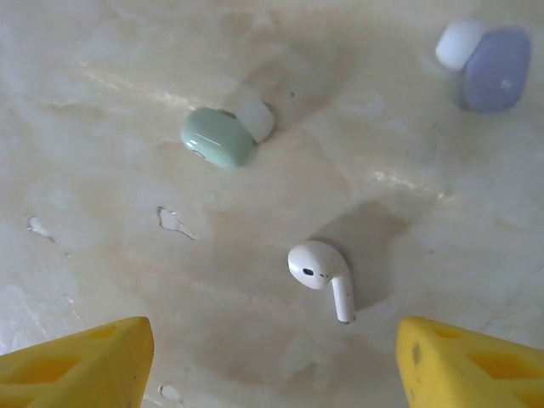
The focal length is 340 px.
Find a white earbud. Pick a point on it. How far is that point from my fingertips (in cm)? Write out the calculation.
Where the fingertips would meet: pixel (274, 333), depth: about 9.3 cm
White earbud: pixel (318, 265), depth: about 10.6 cm
Forward = object depth - fingertip depth = 10.6 - 9.3 = 1.3 cm
Right of the fingertips: about 1.4 cm
Down from the fingertips: about -1.7 cm
Distance = sqrt(forward^2 + right^2 + down^2) = sqrt(1.3^2 + 1.4^2 + (-1.7)^2) = 2.6 cm
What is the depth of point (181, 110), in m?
0.108
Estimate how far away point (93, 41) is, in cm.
10.6
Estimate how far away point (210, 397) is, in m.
0.132
